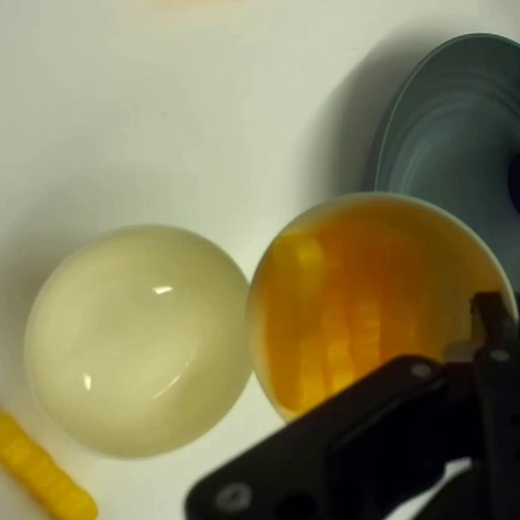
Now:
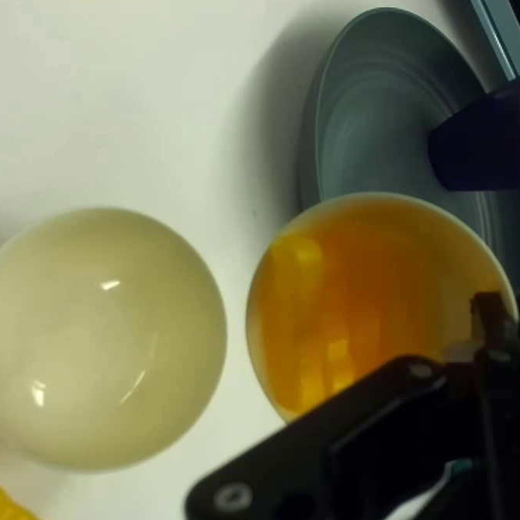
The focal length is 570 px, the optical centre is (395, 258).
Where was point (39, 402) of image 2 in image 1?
[88, 387]
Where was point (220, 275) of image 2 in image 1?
hidden
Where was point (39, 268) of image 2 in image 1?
[101, 273]
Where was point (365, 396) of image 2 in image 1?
on the gripper
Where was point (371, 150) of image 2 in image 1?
[446, 172]
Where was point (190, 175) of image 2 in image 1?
[258, 188]
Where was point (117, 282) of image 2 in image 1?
[167, 289]
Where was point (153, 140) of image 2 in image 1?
[228, 154]
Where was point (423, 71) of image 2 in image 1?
[514, 94]
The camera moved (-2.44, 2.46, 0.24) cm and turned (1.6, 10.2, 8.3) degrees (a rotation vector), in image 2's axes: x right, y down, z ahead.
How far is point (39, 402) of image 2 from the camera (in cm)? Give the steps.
Match in image 1: (88, 387)
Lens distortion: small
Without the rotation = (88, 387) rotated by (-1.6, -10.2, -8.3) degrees = (-34, 477)
Disparity in y = 477 − 402 = 75 px
Pixels from centre = 477 − 258 = 219 px
Depth = (focal length × move down − pixels from centre × move ahead) ÷ disparity = (570 × 2.46 − 219 × 0.24) ÷ 75 = (1402.2 − 52.56) ÷ 75 = 1349.64 ÷ 75 = 18.0 cm
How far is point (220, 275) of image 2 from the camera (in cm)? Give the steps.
Match in image 1: hidden, so can't triangulate
Estimated depth ≈ 26.0 cm
